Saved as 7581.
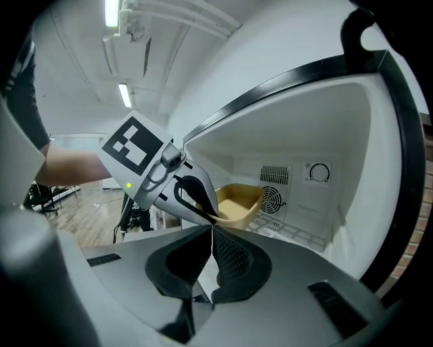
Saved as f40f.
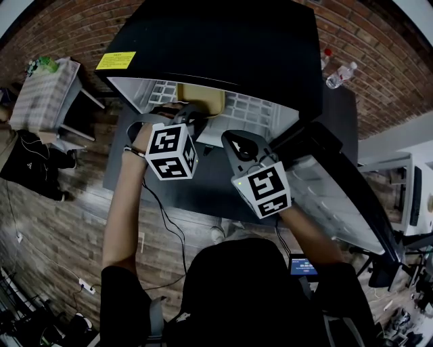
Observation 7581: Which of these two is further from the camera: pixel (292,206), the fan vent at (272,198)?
the fan vent at (272,198)

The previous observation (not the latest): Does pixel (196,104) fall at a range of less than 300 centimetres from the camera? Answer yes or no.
Yes

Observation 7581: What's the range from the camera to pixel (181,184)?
Close to 16.7 centimetres.

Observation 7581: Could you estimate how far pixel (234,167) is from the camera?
Around 41.3 centimetres.

